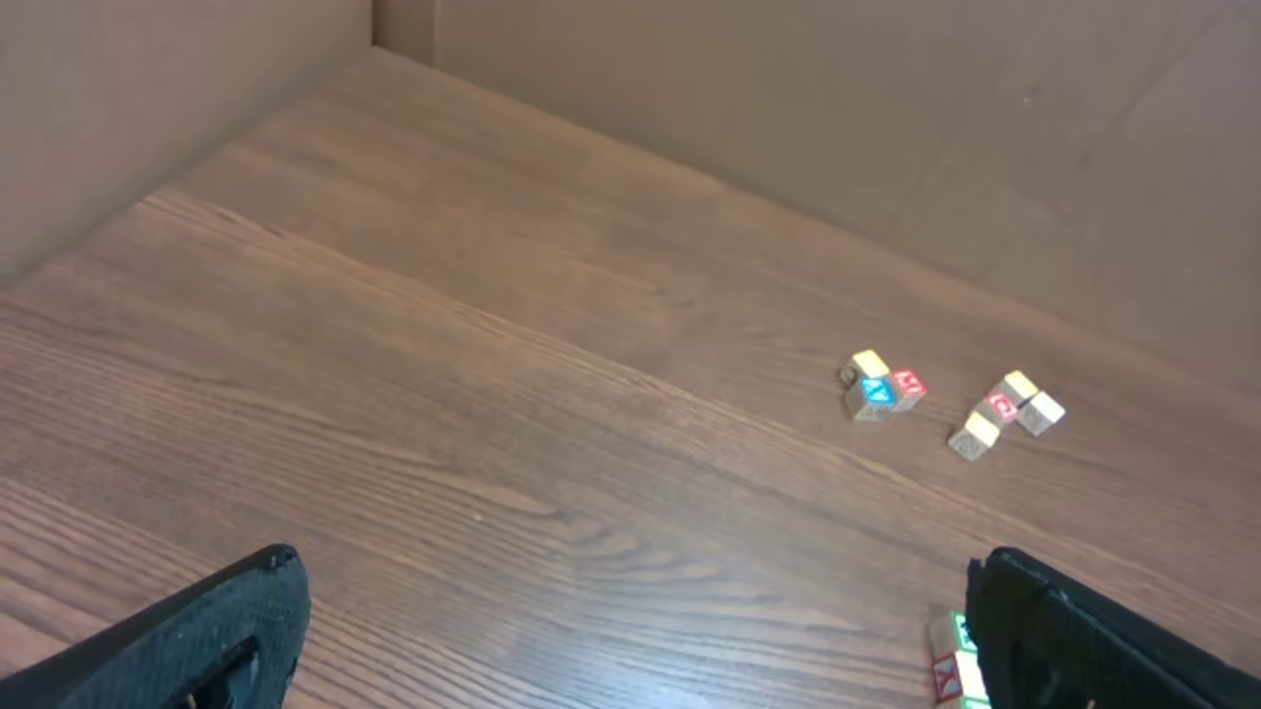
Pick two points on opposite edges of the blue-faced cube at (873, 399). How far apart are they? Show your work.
Real size ≈ 4.5 cm
Edge pixels: (846, 399), (895, 399)
Size in pixels = 895 − 846 = 49 px
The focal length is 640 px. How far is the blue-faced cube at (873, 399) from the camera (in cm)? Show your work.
Depth = focal length × real size ÷ size in pixels = 640 × 4.5 ÷ 49 = 58.8 cm
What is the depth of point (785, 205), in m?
0.86
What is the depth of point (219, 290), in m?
0.53
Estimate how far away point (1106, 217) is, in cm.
75.8
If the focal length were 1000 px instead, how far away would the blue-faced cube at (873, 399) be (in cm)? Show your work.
Depth = focal length × real size ÷ size in pixels = 1000 × 4.5 ÷ 49 = 91.8 cm
